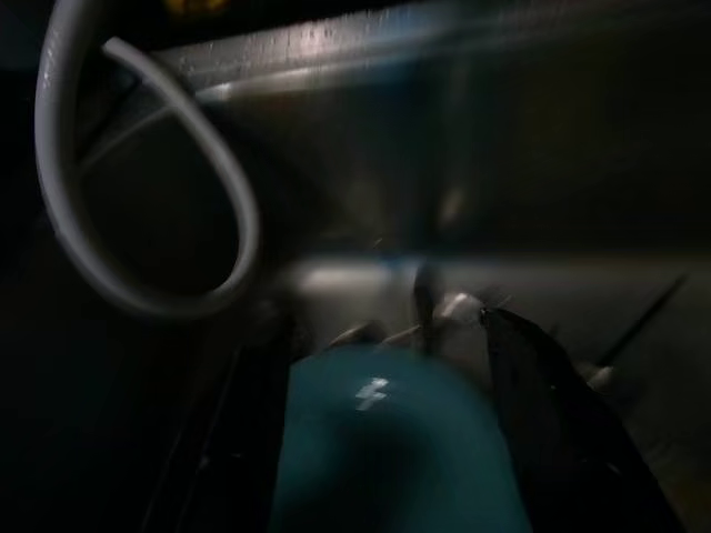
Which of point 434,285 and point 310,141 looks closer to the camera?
point 310,141

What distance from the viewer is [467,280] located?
1.233 feet

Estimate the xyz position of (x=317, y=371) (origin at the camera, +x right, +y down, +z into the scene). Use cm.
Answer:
(-3.0, 8.8, 33.7)

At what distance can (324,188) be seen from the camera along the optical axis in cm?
34.3

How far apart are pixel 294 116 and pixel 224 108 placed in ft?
0.153

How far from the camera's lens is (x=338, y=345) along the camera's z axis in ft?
1.225

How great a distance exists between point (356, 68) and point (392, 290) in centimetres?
19.2

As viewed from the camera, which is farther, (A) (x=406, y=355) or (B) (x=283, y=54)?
(A) (x=406, y=355)

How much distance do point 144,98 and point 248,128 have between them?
2.70 inches

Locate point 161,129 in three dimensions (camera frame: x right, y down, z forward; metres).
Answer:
(-0.129, -0.083, 0.293)

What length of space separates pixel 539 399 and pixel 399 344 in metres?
0.289

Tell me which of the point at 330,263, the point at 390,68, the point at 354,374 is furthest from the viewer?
the point at 330,263

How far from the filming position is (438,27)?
24.7cm

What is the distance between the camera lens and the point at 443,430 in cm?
29.9

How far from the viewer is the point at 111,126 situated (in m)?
0.286

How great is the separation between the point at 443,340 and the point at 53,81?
0.298m

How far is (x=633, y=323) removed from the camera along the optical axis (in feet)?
1.071

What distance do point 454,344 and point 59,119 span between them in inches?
11.54

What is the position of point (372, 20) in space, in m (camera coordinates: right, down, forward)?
(0.009, -0.135, 0.255)

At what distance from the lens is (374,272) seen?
395 millimetres

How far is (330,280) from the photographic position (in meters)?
0.401

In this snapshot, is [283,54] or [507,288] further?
[507,288]

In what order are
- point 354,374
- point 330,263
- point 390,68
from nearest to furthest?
point 390,68, point 354,374, point 330,263
